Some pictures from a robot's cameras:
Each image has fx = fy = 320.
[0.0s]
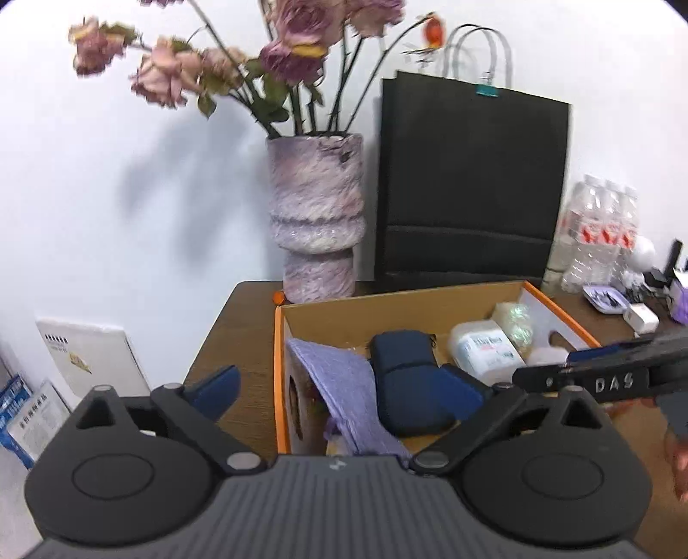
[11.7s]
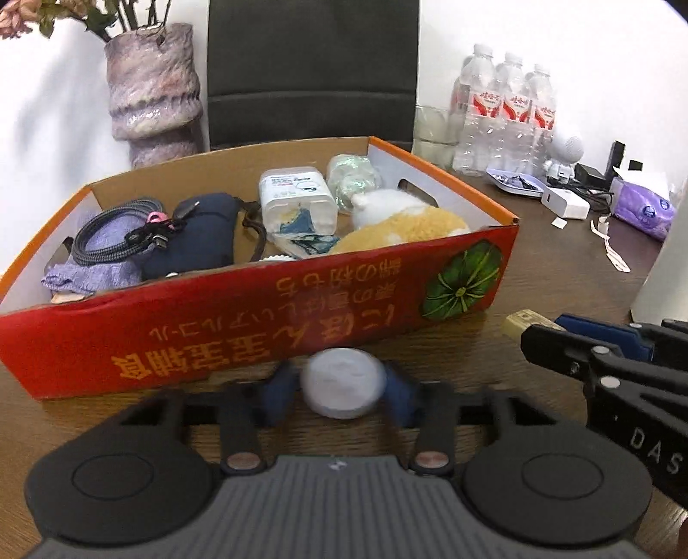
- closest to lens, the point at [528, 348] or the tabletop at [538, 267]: The point at [528, 348]
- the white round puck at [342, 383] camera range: 14.9 centimeters
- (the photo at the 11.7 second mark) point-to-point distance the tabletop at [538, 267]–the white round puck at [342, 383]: 22.2 centimeters
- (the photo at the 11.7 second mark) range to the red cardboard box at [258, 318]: 13.9 centimeters
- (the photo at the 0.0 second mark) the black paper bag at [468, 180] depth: 36.2 centimeters
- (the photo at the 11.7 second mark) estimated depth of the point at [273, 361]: 16.3 centimeters
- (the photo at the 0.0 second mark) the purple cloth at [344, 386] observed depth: 24.7 centimeters
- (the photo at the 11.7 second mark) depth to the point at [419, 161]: 25.1 centimeters
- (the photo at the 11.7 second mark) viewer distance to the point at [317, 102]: 32.8 centimeters
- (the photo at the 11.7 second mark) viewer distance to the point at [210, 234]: 22.0 centimeters
